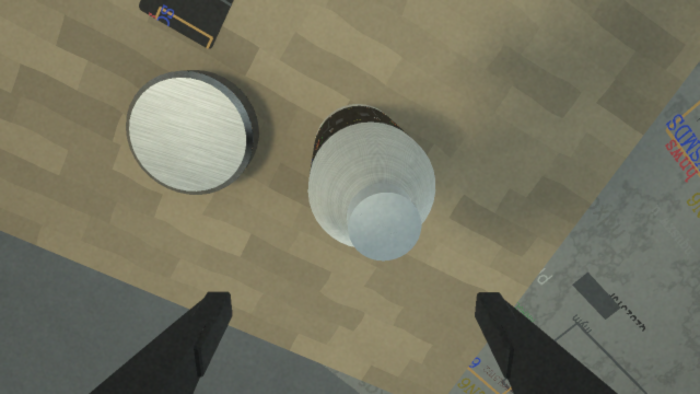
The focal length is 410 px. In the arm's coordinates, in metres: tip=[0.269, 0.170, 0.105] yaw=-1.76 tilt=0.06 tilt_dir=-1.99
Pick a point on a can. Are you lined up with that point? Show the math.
Can: at (191, 131)
Going straight down, the gripper lands at: (344, 218)
Offset right in the image ≈ -0.098 m
Offset up in the image ≈ 0.023 m
Image right, in the arm's axes = (cos(yaw), sin(yaw)) = (cos(-1.76), sin(-1.76)) = (-0.188, -0.982)
Image up, in the arm's axes = (-sin(yaw), cos(yaw)) = (0.982, -0.188)
Move = offset right × image right + offset up × image up = -0.098 × (-0.188, -0.982) + 0.023 × (0.982, -0.188) = (0.041, 0.092) m
New position = tip + move = (0.269, 0.170) + (0.041, 0.092) = (0.310, 0.262) m
Distance to move = √(0.041² + 0.092²) = 0.101 m
Lined up (within 0.02 m)? 0.101 ≥ 0.02, so no
